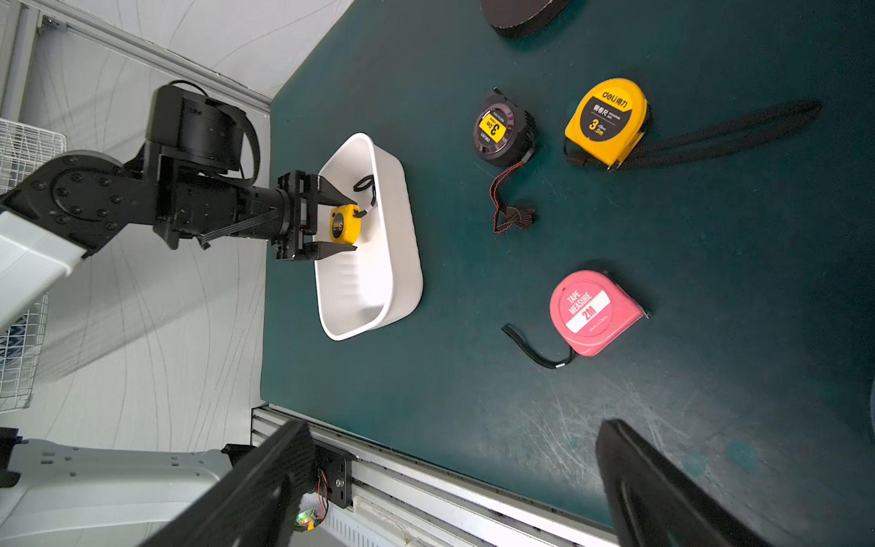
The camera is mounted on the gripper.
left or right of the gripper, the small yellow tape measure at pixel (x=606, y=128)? right
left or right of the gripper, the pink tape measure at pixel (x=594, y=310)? right
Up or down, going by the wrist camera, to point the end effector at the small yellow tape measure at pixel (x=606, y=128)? up
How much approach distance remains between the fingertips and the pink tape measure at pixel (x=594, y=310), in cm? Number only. 14.2
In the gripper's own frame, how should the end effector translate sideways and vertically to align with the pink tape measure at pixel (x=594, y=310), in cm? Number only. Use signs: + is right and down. [11.6, 4.9]
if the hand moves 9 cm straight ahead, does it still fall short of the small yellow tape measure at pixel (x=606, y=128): Yes.
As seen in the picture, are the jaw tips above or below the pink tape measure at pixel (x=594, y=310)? Below.
